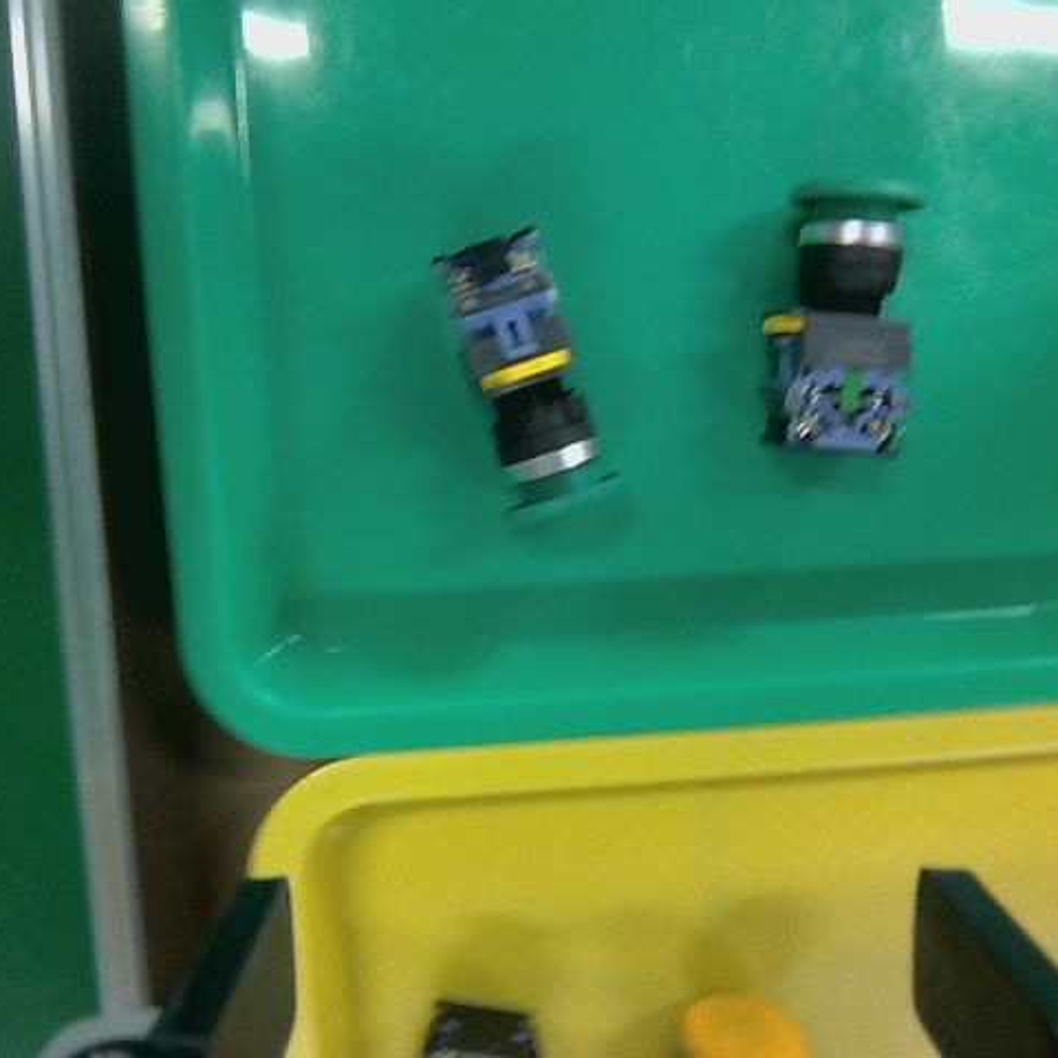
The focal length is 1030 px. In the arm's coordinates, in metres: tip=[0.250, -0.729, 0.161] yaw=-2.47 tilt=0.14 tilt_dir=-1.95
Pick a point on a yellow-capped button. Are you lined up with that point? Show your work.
Yellow-capped button: pixel (730, 1023)
Spot straight below the gripper: (510, 716)
Offset right in the picture ≈ 0.068 m
Offset up in the picture ≈ -0.104 m
Picture right, in the arm's axes = (cos(yaw), sin(yaw)) = (cos(-2.47), sin(-2.47)) = (-0.783, -0.622)
Picture up, in the arm's axes = (-sin(yaw), cos(yaw)) = (0.622, -0.783)
Move = offset right · picture right + offset up · picture up = 0.068 · (-0.783, -0.622) + (-0.104) · (0.622, -0.783) = (-0.118, 0.039) m
Target = tip + move = (0.250, -0.729) + (-0.118, 0.039) = (0.132, -0.690) m
Distance to move = √((-0.118)² + 0.039²) = 0.124 m
Lined up (within 0.02 m)? 0.124 ≥ 0.02, so no
